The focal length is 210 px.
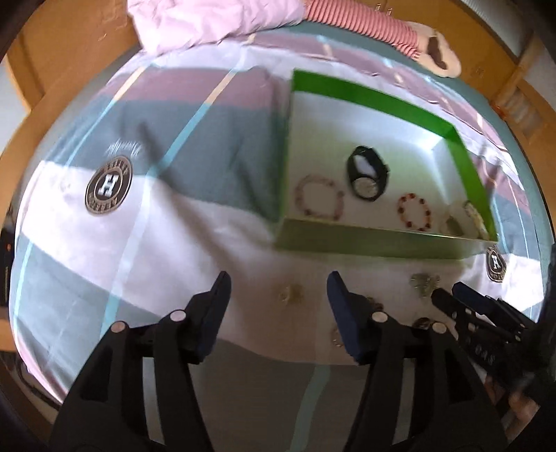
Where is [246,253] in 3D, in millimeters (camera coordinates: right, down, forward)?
(-29, 30, 194)

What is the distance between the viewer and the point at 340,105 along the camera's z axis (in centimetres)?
25.7

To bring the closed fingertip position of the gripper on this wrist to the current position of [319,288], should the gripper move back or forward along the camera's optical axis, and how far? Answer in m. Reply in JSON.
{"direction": "forward", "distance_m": 0.059}

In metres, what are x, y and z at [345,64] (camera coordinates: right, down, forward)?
(0.162, -0.374, 0.393)

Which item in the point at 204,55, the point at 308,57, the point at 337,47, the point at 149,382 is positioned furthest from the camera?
the point at 337,47

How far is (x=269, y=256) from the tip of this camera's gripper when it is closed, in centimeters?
6.6

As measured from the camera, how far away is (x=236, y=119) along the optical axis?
0.864 feet

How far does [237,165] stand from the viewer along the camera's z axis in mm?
232

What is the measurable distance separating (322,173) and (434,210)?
0.176 metres

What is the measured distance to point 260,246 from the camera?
0.199m

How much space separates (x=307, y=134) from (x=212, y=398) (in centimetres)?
31.7

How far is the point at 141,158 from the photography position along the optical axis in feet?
0.690

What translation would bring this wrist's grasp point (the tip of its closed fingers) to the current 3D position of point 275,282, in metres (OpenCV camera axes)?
(-0.002, 0.020, 0.057)

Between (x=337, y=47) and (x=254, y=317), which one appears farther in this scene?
(x=337, y=47)

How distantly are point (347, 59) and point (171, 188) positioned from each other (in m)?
0.525

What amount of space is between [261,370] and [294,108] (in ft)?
1.029

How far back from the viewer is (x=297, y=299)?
18.3 cm

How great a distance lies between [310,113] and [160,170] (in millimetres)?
214

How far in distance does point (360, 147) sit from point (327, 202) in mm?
88

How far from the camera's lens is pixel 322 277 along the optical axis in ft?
0.635

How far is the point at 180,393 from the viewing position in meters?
0.040

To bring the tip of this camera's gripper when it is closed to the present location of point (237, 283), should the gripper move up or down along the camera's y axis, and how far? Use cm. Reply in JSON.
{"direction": "down", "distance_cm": 2.0}

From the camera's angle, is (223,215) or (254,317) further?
(223,215)

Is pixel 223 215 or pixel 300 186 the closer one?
pixel 223 215

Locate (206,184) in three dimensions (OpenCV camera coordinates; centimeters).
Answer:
(-7.7, -3.9, 21.8)

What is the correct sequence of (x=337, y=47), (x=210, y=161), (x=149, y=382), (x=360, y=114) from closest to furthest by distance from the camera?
(x=149, y=382)
(x=210, y=161)
(x=360, y=114)
(x=337, y=47)

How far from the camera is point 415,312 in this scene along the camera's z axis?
0.187m
